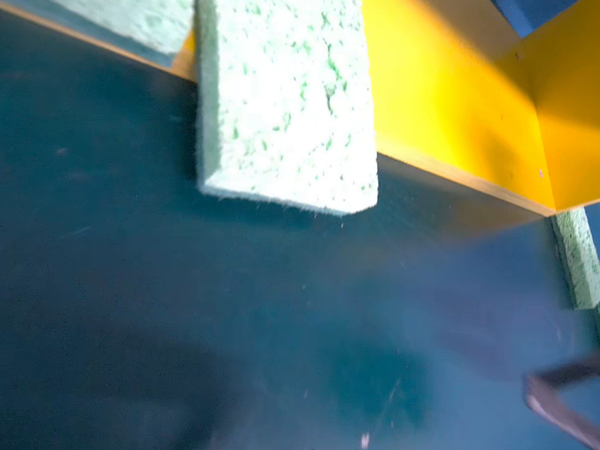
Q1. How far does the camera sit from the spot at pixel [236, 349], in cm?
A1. Somewhere near 11.4 centimeters.

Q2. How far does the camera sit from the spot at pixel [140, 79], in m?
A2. Roughly 0.120 meters.

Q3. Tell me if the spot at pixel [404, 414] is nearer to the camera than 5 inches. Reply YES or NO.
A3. NO.

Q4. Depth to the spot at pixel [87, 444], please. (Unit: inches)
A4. Close to 3.2 inches.

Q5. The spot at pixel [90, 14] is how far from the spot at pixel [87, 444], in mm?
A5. I'd say 109 millimeters.

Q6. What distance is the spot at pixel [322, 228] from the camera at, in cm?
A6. The depth is 15.4 centimeters.

